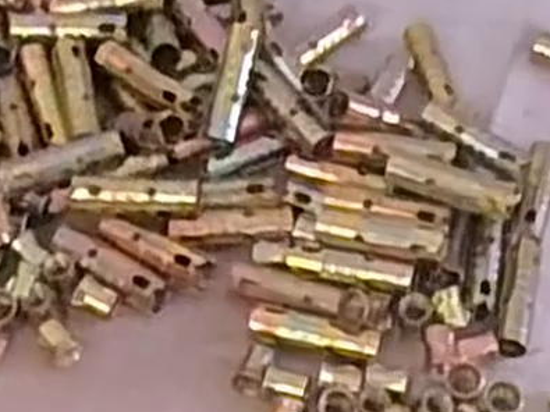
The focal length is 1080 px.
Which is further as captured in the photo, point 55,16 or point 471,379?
point 55,16

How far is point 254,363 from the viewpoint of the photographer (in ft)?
1.079

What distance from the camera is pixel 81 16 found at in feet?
1.277

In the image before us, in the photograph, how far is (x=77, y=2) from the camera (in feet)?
1.291

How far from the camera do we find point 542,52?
0.399 m

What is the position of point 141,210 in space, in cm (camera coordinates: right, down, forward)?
(-4.3, 0.1, 35.1)

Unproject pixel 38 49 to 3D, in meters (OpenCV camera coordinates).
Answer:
(-0.084, -0.056, 0.386)

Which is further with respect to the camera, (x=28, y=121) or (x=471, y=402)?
(x=28, y=121)

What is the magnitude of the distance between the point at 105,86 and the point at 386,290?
0.129 metres

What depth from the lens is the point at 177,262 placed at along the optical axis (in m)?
0.339

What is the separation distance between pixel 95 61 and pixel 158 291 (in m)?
0.092

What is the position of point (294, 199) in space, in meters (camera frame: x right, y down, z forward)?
(0.007, -0.002, 0.361)

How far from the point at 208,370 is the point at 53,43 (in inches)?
5.24

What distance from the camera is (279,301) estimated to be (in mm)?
337

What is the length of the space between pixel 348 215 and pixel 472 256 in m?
0.044

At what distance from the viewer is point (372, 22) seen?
1.365ft

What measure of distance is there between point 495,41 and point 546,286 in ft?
0.348

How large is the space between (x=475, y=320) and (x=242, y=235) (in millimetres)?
79

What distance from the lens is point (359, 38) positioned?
1.341ft

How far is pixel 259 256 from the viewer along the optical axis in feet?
1.140

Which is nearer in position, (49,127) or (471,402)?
(471,402)
